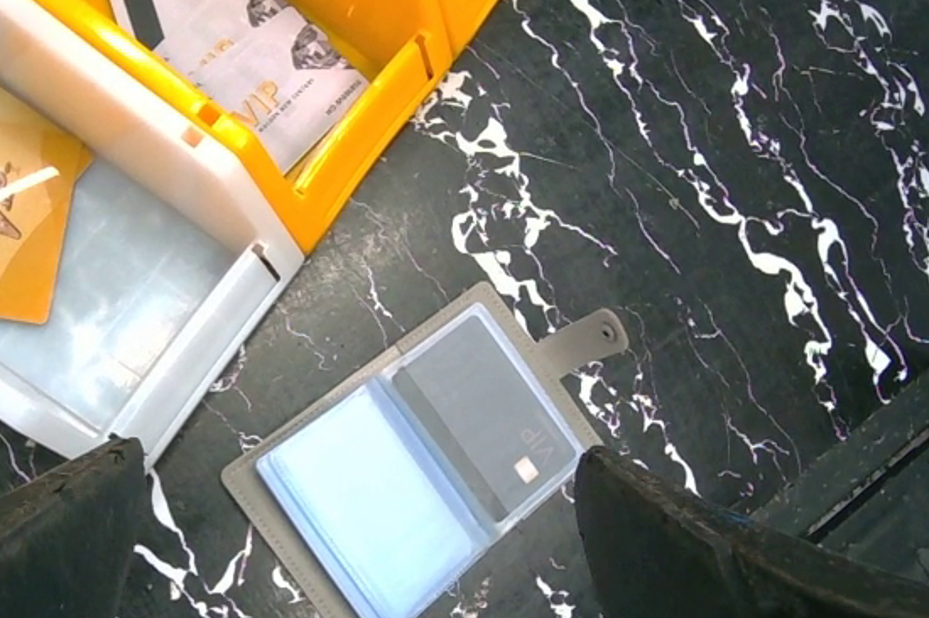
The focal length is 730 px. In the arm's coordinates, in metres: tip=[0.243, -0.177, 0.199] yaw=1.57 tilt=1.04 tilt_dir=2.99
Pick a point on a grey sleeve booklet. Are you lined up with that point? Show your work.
Grey sleeve booklet: pixel (433, 448)
Where the gripper would land if it went straight down: (265, 465)
Gap right in the picture ≈ 0.078 m
Gap up in the picture ≈ 0.008 m
Picture right, in the arm's axes = (cos(yaw), sin(yaw)) = (cos(1.57), sin(1.57)) = (0.001, 1.000)
Picture up, in the arm's axes = (-sin(yaw), cos(yaw)) = (-1.000, 0.001)
Move = gap right * picture right + gap up * picture up = 0.078 * (0.001, 1.000) + 0.008 * (-1.000, 0.001) = (-0.008, 0.078) m
Target = tip + move = (0.243, -0.177) + (-0.008, 0.078) = (0.235, -0.099) m
Length of the move = sqrt((-0.008)^2 + 0.078^2) = 0.078 m
Lined up (within 0.02 m)? 0.078 >= 0.02, so no
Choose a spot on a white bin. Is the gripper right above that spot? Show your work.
White bin: pixel (179, 249)
Where the gripper would land if it went straight down: (265, 465)
Gap right in the picture ≈ -0.038 m
Gap up in the picture ≈ 0.095 m
Picture right, in the arm's axes = (cos(yaw), sin(yaw)) = (cos(1.57), sin(1.57)) = (0.001, 1.000)
Picture up, in the arm's axes = (-sin(yaw), cos(yaw)) = (-1.000, 0.001)
Move = gap right * picture right + gap up * picture up = -0.038 * (0.001, 1.000) + 0.095 * (-1.000, 0.001) = (-0.095, -0.038) m
Target = tip + move = (0.243, -0.177) + (-0.095, -0.038) = (0.148, -0.215) m
Length of the move = sqrt((-0.095)^2 + (-0.038)^2) = 0.102 m
Lined up (within 0.02 m)? 0.102 >= 0.02, so no
